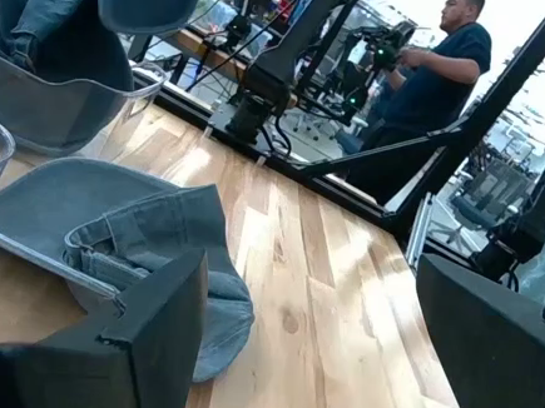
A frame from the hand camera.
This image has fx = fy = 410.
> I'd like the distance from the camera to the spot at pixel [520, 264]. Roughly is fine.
Somewhere near 0.86 m.
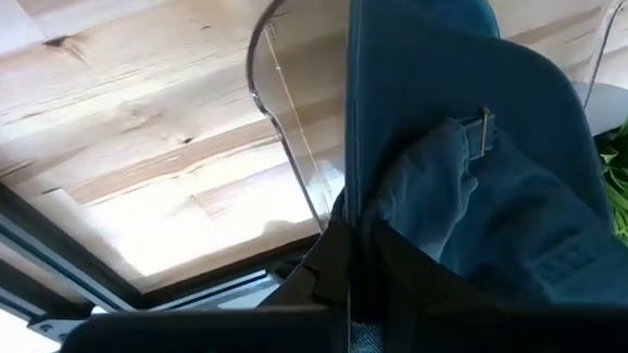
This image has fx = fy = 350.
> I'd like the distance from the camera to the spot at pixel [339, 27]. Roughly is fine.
Somewhere near 0.22 m.
